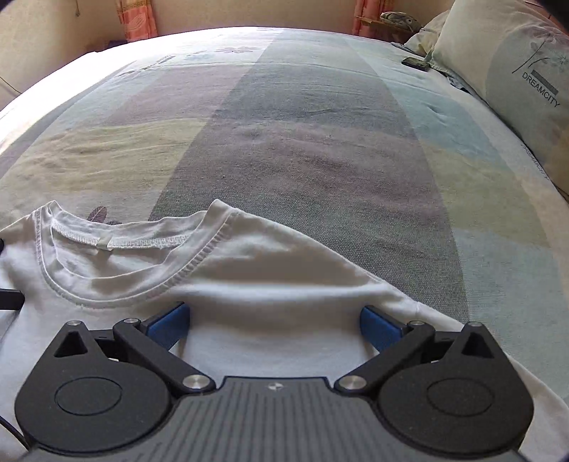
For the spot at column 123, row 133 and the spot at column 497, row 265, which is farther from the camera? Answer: spot at column 123, row 133
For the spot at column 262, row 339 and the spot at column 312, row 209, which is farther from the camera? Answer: spot at column 312, row 209
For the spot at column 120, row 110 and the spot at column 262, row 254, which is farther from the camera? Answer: spot at column 120, row 110
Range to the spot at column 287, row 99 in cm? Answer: 30.9
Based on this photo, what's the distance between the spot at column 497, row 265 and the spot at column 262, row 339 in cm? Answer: 20.3
